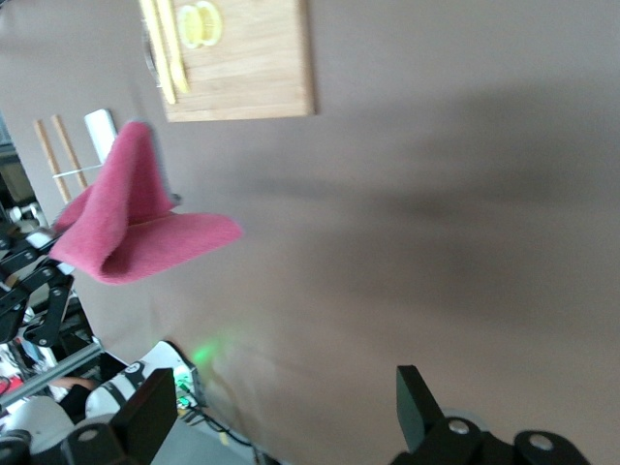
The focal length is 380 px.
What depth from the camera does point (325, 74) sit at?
48.9cm

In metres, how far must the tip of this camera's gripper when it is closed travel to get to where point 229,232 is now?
0.148

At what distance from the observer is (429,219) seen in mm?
476

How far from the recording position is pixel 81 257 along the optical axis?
24.7 centimetres

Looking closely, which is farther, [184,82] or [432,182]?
[184,82]

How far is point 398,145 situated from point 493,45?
144 mm

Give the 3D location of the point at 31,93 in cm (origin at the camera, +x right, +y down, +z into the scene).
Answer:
(-80.3, -40.2, 106.2)

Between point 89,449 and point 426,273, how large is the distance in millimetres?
463

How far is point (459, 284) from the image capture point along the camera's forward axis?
1.586 ft

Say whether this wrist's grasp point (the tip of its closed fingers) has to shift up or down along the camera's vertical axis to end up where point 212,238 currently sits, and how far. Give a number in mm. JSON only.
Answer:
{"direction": "up", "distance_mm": 56}

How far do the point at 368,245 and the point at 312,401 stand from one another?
409mm

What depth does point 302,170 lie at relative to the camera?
1.874 ft

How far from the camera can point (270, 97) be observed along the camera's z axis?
1.772 feet

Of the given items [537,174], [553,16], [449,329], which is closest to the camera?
[553,16]

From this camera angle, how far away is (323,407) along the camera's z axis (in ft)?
2.496

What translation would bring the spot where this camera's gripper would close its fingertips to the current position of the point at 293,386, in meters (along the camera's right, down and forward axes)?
(-0.031, 0.265, 0.635)

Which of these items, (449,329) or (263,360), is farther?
(263,360)

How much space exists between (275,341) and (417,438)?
2.246 feet

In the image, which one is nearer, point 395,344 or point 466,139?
point 466,139

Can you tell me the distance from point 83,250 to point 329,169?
1.175 ft

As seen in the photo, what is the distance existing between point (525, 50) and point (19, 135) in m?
1.479

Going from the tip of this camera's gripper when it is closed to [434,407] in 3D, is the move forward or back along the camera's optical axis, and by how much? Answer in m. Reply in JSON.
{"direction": "back", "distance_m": 0.048}

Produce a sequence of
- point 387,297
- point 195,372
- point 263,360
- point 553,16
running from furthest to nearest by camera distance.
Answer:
point 195,372, point 263,360, point 387,297, point 553,16

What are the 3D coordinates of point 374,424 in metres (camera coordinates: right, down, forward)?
(0.114, 0.350, 0.684)

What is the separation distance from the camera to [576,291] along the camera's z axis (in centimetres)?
40.4

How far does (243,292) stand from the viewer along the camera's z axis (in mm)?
782

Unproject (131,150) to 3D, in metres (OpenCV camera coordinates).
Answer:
(-0.134, -0.062, 0.276)
